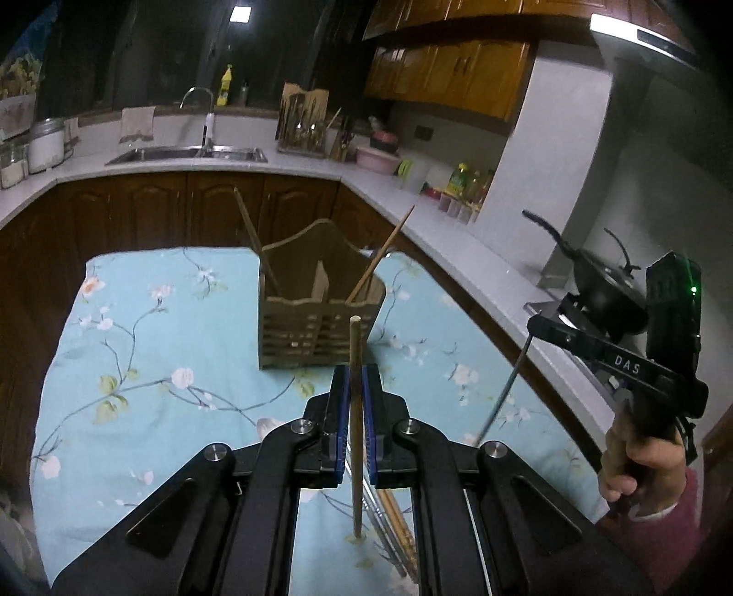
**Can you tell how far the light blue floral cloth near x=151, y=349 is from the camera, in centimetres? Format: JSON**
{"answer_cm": 31.5}

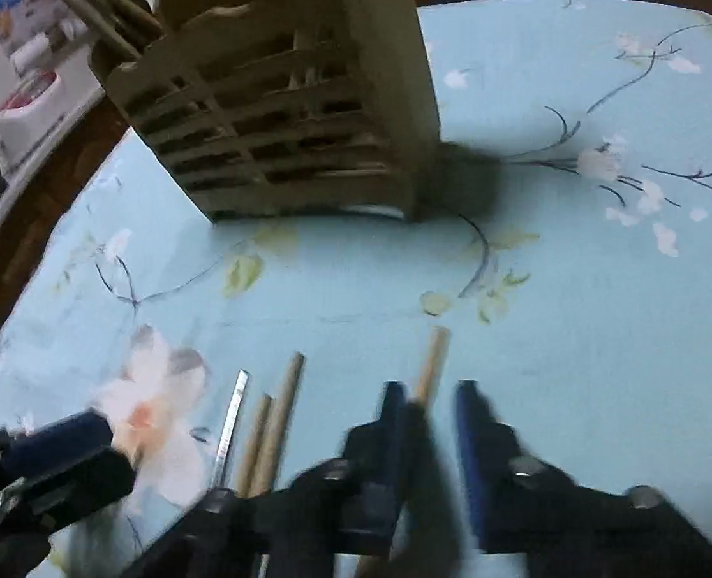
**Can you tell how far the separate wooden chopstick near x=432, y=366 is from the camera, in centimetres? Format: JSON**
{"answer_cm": 13.2}

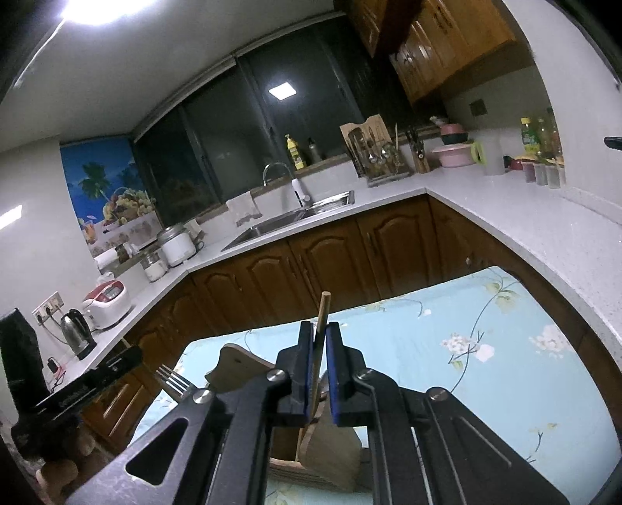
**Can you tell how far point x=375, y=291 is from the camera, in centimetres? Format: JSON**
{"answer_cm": 124.7}

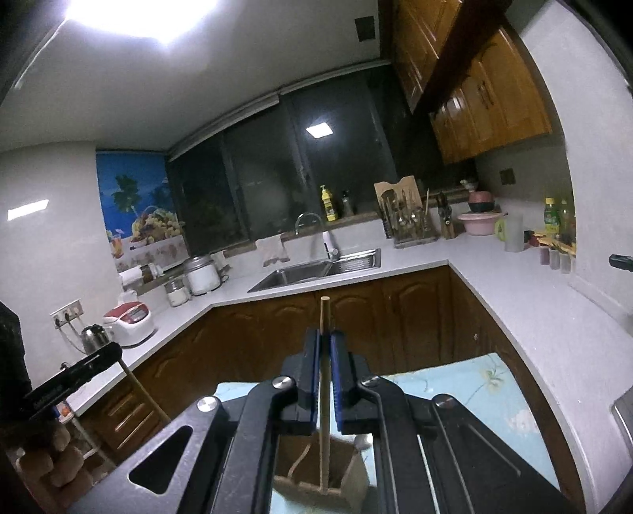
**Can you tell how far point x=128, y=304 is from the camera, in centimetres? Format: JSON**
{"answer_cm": 106.6}

